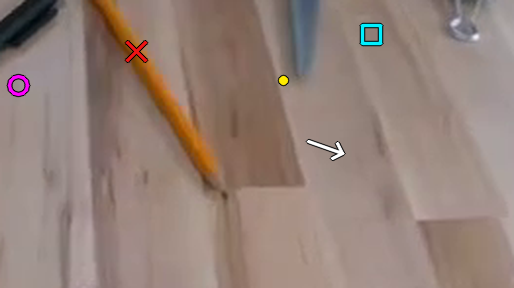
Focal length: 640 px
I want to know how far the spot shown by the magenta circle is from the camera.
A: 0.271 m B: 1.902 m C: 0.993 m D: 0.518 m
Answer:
A
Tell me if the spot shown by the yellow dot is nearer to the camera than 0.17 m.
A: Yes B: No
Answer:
B
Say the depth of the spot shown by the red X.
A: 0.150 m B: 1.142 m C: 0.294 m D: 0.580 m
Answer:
C
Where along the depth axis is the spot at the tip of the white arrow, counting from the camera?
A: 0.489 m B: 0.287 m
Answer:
B
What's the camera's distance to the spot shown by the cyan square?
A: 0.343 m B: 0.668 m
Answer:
A
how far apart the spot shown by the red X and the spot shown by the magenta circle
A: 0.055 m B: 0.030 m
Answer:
A
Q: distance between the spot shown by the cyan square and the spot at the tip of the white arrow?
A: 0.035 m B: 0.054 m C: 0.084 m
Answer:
C
